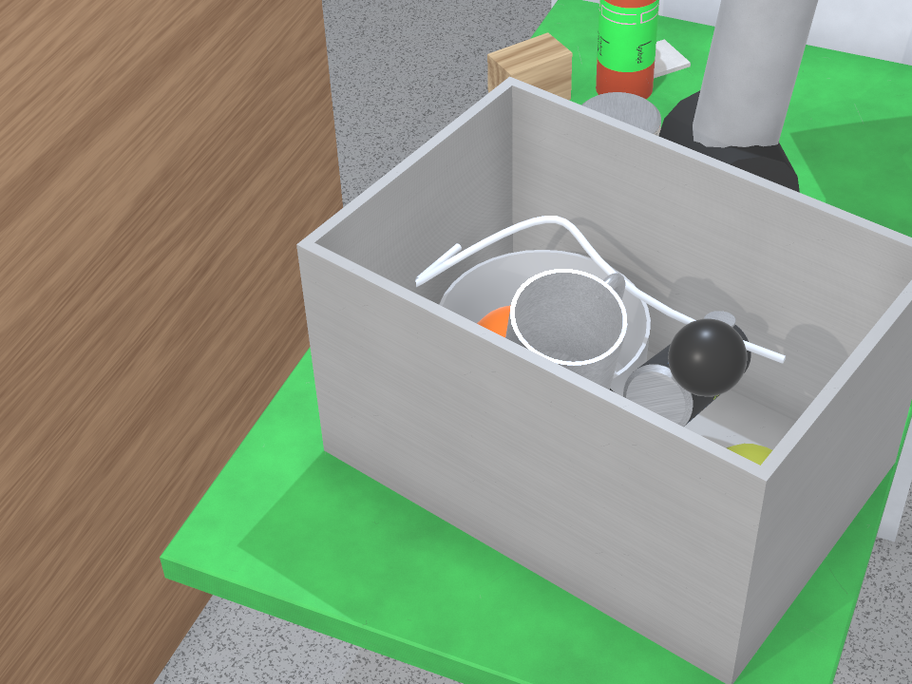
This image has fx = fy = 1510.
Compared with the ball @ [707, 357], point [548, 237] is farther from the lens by 0.28 metres.
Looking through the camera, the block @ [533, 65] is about 1.53 metres away.
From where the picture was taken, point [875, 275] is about 1.10 metres away.
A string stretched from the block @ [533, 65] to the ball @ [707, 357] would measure 0.59 metres.
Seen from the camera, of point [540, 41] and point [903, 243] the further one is point [540, 41].
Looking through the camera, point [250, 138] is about 1.82 metres away.
